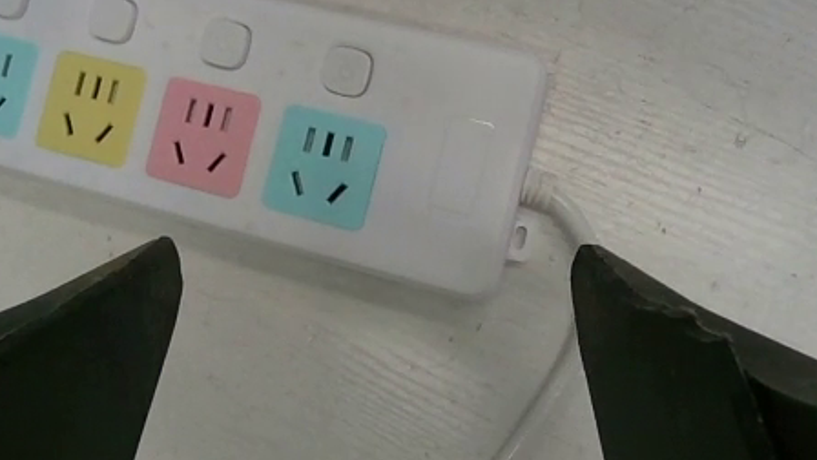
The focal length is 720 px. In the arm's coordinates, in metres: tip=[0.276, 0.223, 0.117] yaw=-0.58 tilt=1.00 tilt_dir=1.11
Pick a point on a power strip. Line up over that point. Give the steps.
Power strip: at (360, 143)
Where the gripper would land: (423, 260)
Error right in the image ≈ -0.020 m
Error up in the image ≈ 0.036 m
Image right, in the arm's axes = (cos(yaw), sin(yaw)) = (cos(-0.58), sin(-0.58)) = (0.836, -0.548)
Image up, in the arm's axes = (-sin(yaw), cos(yaw)) = (0.548, 0.836)
Move = error right × image right + error up × image up = -0.020 × (0.836, -0.548) + 0.036 × (0.548, 0.836) = (0.003, 0.041) m
Target = tip + move = (0.276, 0.223) + (0.003, 0.041) = (0.279, 0.264) m
Length of the move = √(0.003² + 0.041²) = 0.041 m
Lined up before the move (within 0.02 m)? 0.041 ≥ 0.02, so no
